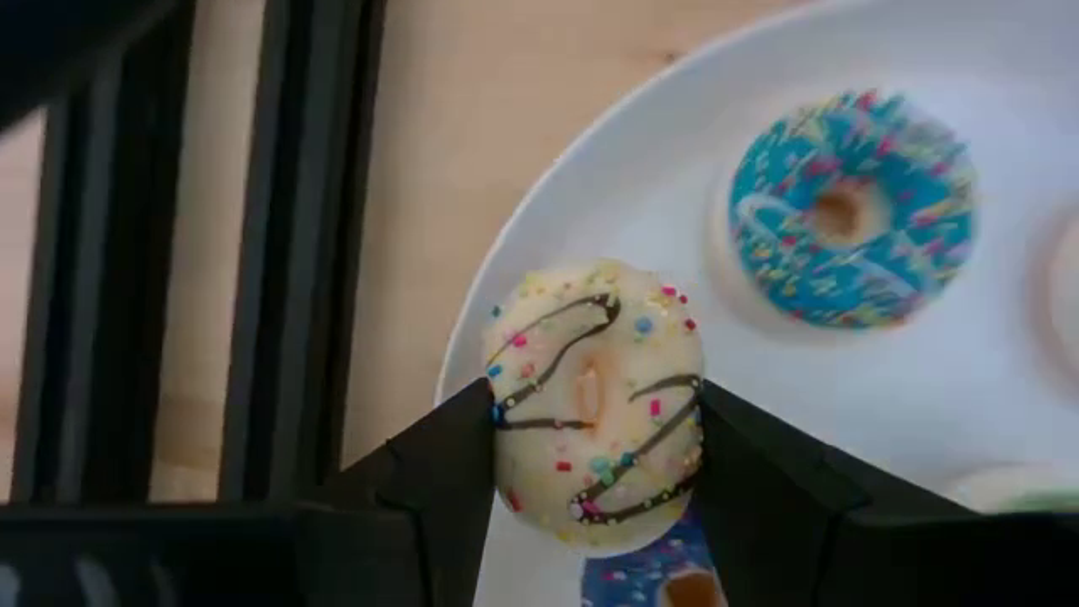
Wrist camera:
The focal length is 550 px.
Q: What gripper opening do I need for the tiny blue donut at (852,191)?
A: 1.7 in.
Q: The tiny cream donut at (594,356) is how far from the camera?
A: 3.8 in.
